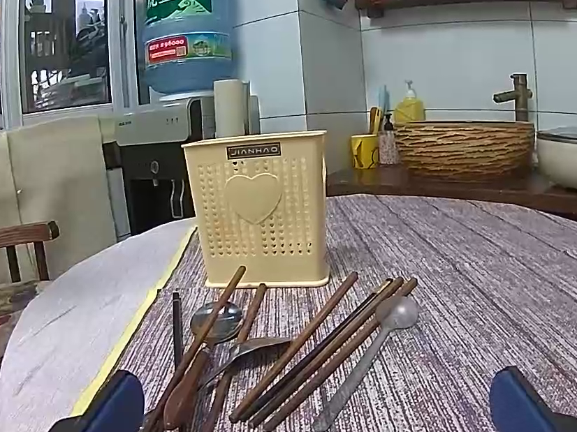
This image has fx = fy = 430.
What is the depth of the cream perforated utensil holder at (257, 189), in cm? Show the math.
Physical size ≈ 13.1 cm
Edges: (196, 211), (325, 208)
Size in the image = √((325 - 196)² + (211 - 208)²) = 129 px
Distance = focal length · physical size / size in the image = 430 · 13.1 / 129 = 43.7 cm
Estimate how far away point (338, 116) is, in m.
1.275
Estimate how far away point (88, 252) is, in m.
1.102
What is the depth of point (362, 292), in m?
0.419
